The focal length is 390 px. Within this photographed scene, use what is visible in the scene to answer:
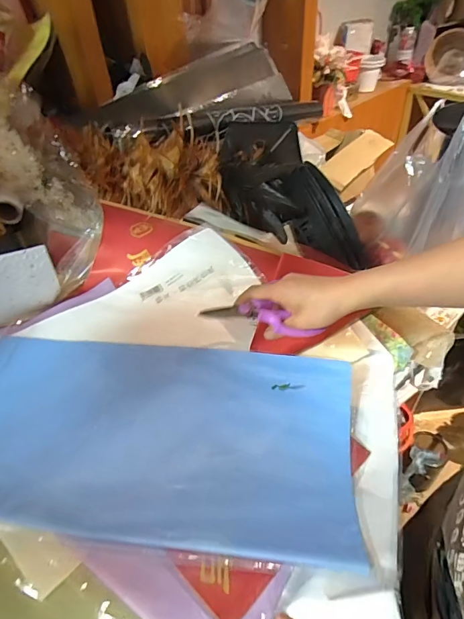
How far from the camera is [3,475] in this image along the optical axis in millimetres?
461

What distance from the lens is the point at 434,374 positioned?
2.184ft

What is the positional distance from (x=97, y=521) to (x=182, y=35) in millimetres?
1063

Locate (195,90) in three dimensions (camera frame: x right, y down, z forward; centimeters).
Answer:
(-9.2, -55.2, 98.8)

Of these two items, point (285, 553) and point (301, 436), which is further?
point (301, 436)

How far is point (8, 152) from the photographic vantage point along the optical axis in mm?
645

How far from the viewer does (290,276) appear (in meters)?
0.460

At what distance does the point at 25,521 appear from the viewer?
422mm

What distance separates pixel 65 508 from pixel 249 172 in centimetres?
53.0

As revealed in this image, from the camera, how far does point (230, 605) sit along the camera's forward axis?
38.5 centimetres

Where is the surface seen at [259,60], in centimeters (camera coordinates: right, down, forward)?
(6.8, -61.1, 96.2)

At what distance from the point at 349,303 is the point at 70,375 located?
0.399 meters

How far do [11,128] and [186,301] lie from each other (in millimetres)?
406

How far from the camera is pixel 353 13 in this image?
1618 millimetres

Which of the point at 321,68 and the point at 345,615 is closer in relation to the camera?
the point at 345,615

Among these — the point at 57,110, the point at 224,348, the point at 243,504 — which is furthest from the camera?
the point at 57,110

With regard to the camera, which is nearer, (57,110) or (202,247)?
(202,247)

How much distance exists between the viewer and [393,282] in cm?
40.4

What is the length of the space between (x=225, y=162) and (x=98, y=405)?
408mm

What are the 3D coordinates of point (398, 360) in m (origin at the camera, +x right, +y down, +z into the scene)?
(0.259, 0.079, 0.609)

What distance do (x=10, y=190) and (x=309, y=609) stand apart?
0.737 m

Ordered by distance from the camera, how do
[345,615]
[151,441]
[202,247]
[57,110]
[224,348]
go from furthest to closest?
[57,110] → [202,247] → [224,348] → [151,441] → [345,615]

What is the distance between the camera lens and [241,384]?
556mm
